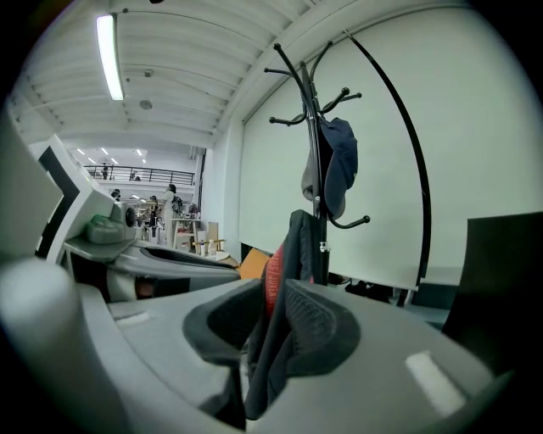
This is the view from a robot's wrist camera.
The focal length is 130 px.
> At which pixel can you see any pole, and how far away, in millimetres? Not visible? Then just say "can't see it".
column 312, row 144, 321 mm
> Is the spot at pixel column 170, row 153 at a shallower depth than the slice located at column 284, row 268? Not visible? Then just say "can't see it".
can't see it
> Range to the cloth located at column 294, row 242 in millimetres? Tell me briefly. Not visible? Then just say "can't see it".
Maybe 194 mm.
